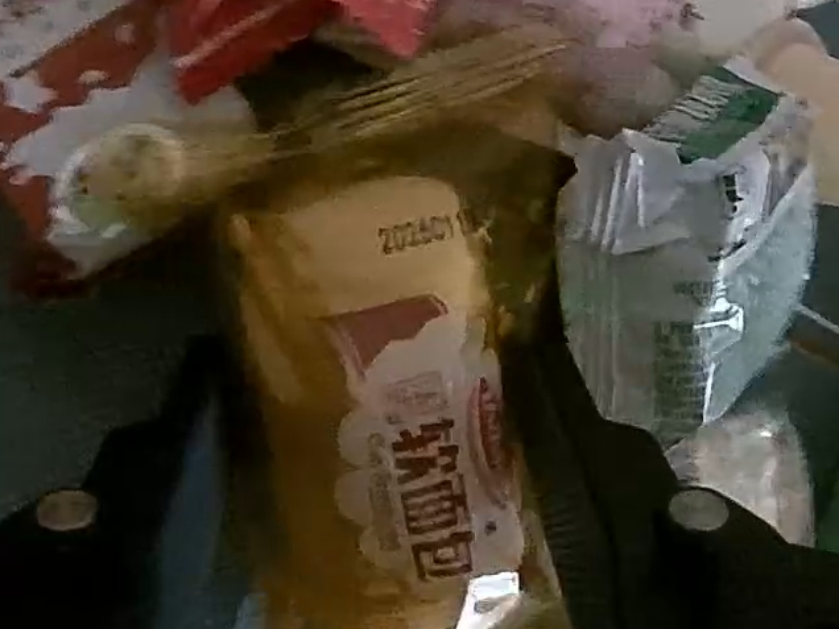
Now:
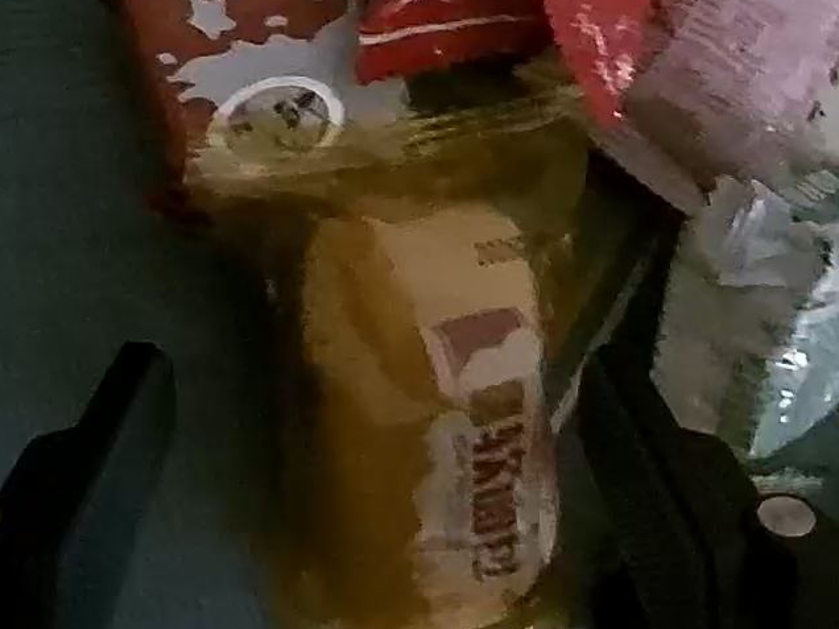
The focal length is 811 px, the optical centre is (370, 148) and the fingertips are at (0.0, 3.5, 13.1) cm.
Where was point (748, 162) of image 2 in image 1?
[610, 79]
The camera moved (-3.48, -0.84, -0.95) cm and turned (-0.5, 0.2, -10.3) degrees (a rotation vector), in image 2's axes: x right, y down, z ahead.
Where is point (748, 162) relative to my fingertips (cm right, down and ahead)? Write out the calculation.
Same point in image 1: (610, 79)
Lens distortion: too large to triangulate
Depth ≈ 14.3 cm
Right of the camera ≈ 7.2 cm
Down from the camera ≈ 0.3 cm
Offset = (right, down, depth) - fingertips = (7.2, 0.3, 14.3) - (0.0, 3.5, 13.1) = (7.2, -3.2, 1.2) cm
Would closing now pinch that exact spot? no
